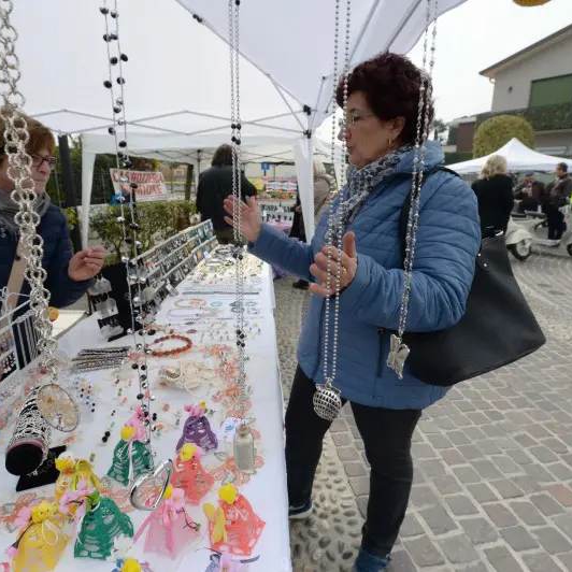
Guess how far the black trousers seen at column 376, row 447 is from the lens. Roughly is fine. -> 46 in.
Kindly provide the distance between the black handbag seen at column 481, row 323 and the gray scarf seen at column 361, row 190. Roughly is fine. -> 15 in.
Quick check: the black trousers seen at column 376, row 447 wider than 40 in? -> No.
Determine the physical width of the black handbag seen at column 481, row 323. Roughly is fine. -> 14 in.
